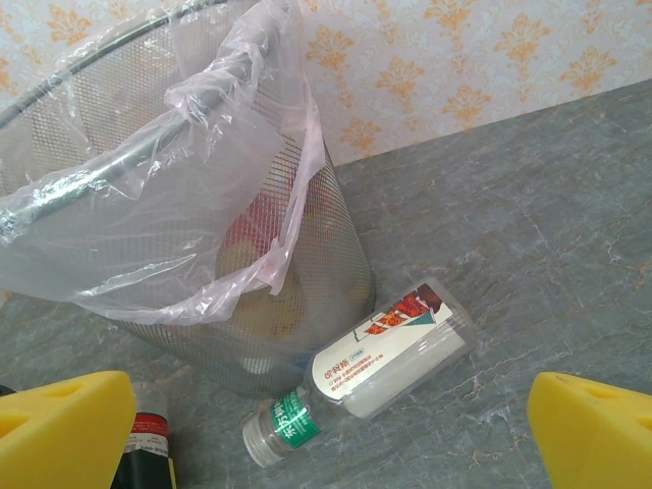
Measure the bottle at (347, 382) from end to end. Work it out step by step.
True size ≈ 20.3 cm
Opposite edges: (247, 451), (460, 305)
Apparent size = √((460 - 247)² + (451 - 305)²) = 258 px
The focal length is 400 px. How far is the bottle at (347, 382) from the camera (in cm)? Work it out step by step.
Depth = focal length · true size / apparent size = 400 · 20.3 / 258 = 31.5 cm
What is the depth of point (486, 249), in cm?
40.6
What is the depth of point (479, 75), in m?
0.488
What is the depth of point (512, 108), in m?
0.515
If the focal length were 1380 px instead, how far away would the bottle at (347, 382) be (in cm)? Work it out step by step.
Depth = focal length · true size / apparent size = 1380 · 20.3 / 258 = 108.6 cm
